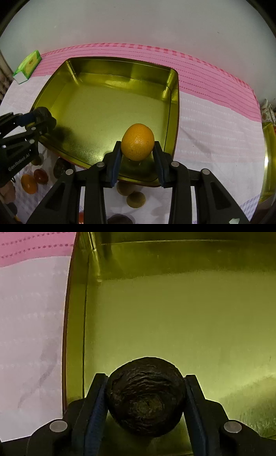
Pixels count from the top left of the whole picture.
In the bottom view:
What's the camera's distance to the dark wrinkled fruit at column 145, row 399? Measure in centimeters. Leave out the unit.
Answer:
10.7
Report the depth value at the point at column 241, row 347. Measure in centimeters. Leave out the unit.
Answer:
16.8
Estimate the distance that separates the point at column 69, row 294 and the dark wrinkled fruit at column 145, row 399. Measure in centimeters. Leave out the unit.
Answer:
7.2
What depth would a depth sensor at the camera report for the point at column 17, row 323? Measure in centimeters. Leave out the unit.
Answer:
17.7
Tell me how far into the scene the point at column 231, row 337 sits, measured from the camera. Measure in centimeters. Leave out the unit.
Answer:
17.1
